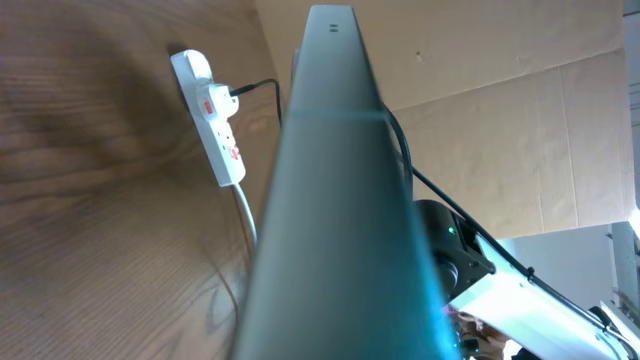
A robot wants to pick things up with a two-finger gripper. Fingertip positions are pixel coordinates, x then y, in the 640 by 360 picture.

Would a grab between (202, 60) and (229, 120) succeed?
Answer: Yes

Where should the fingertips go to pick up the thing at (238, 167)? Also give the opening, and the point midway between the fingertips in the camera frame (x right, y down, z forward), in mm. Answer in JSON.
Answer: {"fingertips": [[240, 100], [243, 80]], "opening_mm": 44, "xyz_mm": [-122, -137, 492]}

